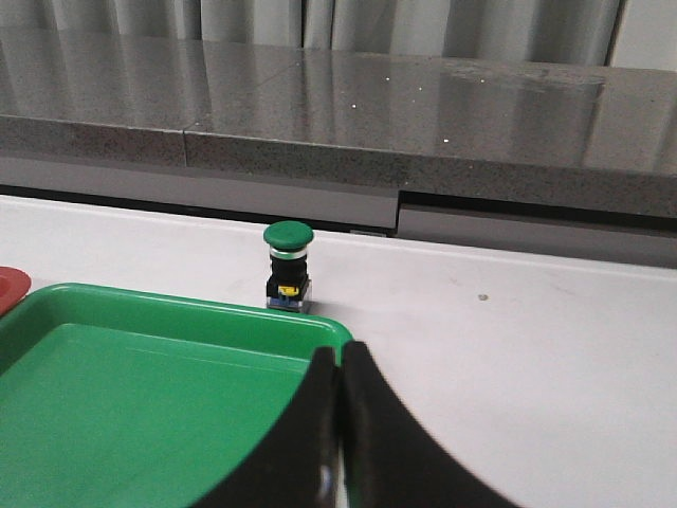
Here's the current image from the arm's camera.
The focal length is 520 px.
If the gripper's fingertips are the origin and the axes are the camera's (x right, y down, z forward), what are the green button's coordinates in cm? -3.8, -1.3, 27.7
